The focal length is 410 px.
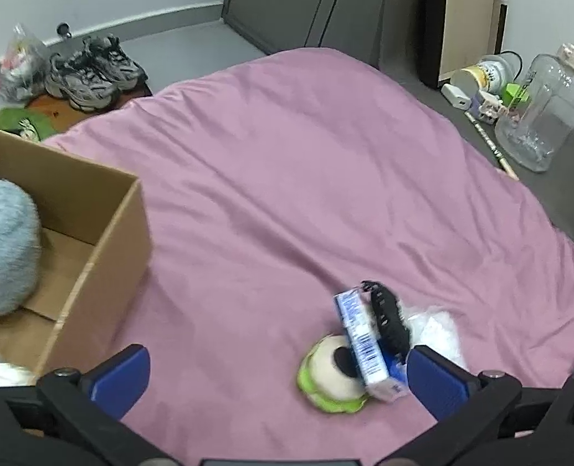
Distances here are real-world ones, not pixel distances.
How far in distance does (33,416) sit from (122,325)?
7.76 inches

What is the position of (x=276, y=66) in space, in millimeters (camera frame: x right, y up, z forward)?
(-12, 210, 489)

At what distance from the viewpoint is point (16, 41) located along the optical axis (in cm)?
86.0

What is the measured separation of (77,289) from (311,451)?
0.579ft

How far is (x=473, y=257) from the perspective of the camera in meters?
0.377

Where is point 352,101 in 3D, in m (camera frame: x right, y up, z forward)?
(0.078, 0.159, 0.476)

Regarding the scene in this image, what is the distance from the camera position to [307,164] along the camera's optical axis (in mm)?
394

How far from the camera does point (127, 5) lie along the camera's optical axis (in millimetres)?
1154

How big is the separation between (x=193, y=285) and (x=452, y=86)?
1.896 ft

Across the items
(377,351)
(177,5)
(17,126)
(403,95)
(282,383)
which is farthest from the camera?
(177,5)

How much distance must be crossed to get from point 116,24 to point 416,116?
114.5cm

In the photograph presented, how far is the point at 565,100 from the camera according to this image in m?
0.486

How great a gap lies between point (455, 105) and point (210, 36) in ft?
3.468

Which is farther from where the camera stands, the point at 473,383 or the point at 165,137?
the point at 165,137

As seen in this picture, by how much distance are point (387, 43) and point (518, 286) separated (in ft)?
1.405

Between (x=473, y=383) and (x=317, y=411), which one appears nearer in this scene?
(x=473, y=383)

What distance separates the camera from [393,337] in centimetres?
24.4

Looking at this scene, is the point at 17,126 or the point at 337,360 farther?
the point at 17,126

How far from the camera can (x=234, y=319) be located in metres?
0.289

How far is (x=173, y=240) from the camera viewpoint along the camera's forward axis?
0.314 meters

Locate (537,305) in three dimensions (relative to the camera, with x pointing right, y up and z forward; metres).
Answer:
(0.256, -0.071, 0.360)

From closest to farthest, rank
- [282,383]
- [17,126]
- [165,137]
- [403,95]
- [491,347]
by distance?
[282,383]
[491,347]
[165,137]
[403,95]
[17,126]

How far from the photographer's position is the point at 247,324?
28.9cm
